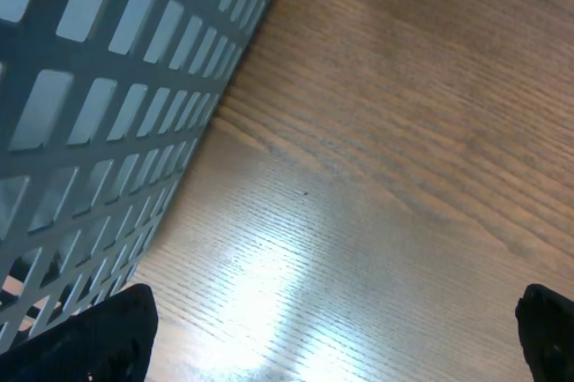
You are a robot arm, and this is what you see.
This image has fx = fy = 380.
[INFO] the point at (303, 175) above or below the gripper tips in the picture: above
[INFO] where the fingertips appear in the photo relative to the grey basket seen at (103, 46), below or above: below
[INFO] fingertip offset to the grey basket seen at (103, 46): 0.076m left, 0.056m up, 0.059m forward
